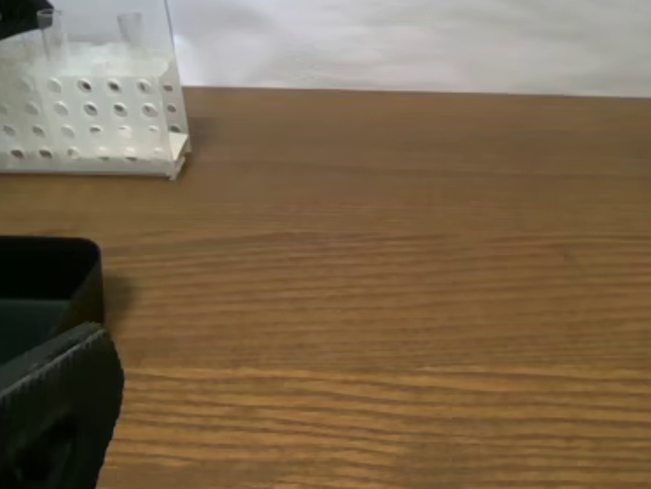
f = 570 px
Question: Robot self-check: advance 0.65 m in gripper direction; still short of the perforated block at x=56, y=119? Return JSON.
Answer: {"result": false}

